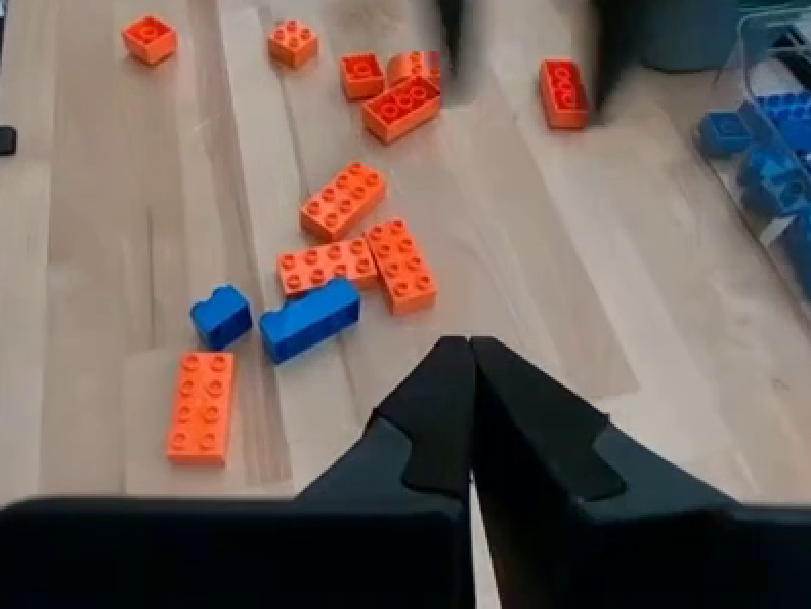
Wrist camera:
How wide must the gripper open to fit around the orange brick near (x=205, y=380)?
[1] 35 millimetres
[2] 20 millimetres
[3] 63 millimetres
[1] 35 millimetres
